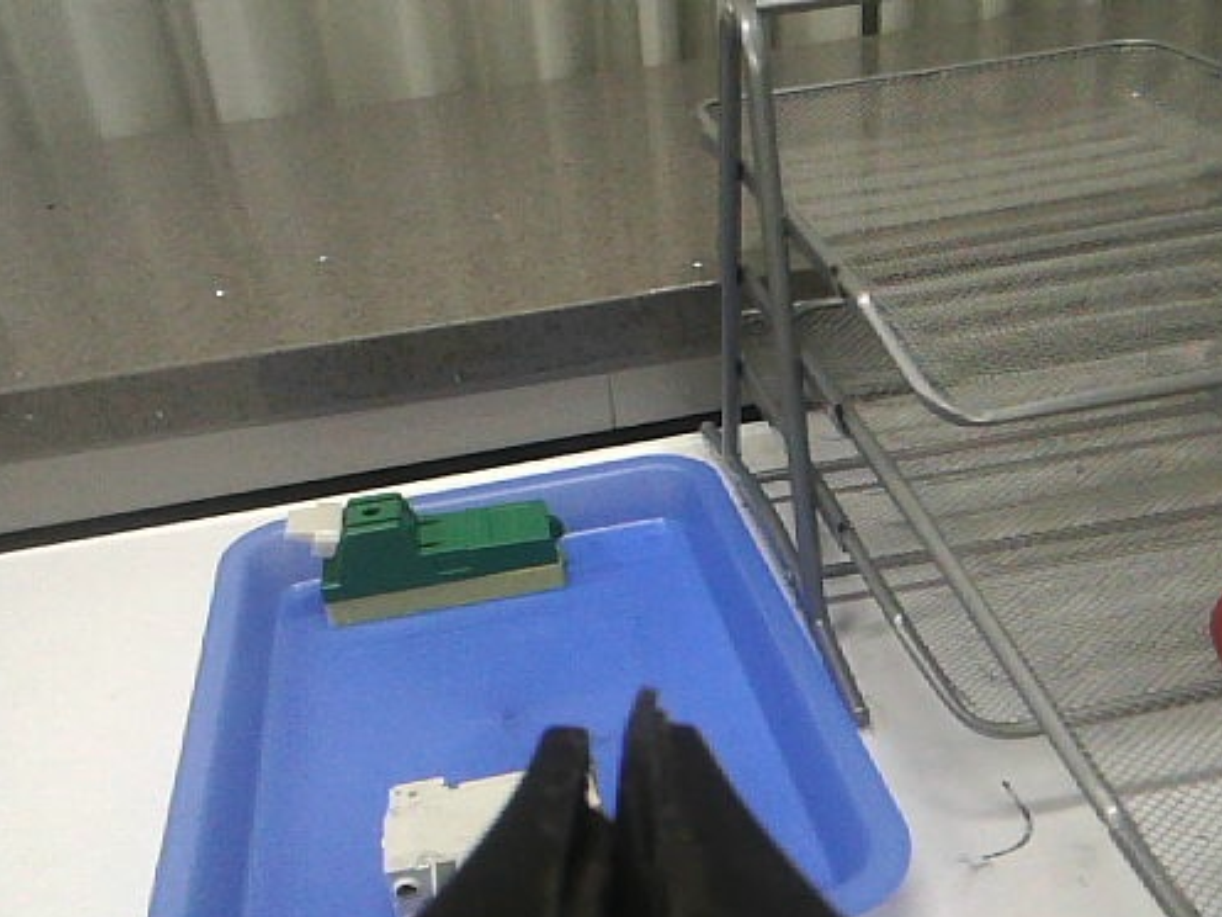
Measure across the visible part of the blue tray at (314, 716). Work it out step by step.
True span ≈ 25.6 cm
Edge pixels: (170, 806), (819, 661)
Span in the image = √((819 - 170)² + (806 - 661)²) = 665 px
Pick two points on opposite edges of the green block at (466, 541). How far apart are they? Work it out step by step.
True span ≈ 11.4 cm
Edge pixels: (323, 565), (559, 526)
Span in the image = √((559 - 323)² + (565 - 526)²) = 239 px
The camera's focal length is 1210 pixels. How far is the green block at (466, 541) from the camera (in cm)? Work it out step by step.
Distance from the camera = focal length × true span / span in the image = 1210 × 11.4 / 239 = 57.7 cm
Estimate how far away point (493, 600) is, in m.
0.59
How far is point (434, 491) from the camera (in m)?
0.69
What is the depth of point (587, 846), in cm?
10.5
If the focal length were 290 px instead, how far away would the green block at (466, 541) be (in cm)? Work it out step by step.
Distance from the camera = focal length × true span / span in the image = 290 × 11.4 / 239 = 13.8 cm
